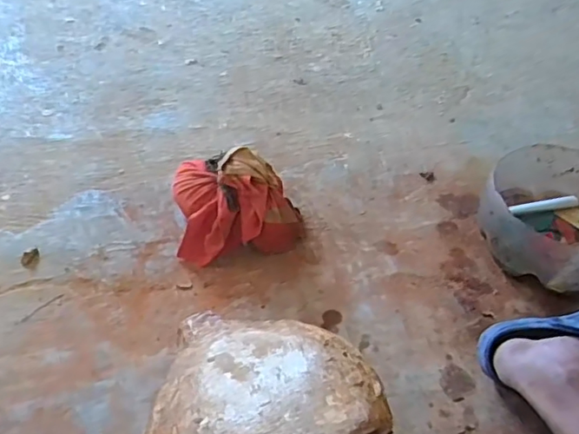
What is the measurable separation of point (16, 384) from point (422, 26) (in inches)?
48.71

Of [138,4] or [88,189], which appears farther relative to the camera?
[138,4]

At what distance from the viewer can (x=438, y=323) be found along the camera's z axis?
0.794 metres

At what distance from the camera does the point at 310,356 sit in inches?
24.69

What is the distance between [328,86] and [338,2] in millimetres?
428

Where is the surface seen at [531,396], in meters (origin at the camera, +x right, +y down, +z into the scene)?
(0.285, 0.211, 0.635)

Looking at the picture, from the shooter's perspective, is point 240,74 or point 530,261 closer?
point 530,261

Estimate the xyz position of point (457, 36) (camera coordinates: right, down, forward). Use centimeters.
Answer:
(42.8, -46.0, 138.4)

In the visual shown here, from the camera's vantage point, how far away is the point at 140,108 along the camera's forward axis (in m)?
1.160

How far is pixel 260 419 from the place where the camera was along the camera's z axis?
22.63 inches

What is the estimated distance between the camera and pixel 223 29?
1.405m

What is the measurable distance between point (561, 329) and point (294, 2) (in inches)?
45.70

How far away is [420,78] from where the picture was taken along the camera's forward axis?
4.155 ft

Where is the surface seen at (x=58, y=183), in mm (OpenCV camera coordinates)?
(-406, -59, 988)

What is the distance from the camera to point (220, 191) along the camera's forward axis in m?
0.855

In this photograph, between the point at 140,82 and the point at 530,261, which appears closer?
the point at 530,261

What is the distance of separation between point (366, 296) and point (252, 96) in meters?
0.562

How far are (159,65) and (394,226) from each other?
691 mm

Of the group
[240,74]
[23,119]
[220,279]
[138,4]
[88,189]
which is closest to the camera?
[220,279]

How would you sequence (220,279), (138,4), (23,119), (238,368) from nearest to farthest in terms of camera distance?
(238,368), (220,279), (23,119), (138,4)

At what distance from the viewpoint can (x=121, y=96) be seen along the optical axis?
1.186 m

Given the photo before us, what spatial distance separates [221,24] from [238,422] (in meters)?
1.110

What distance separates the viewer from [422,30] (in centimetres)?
142.5
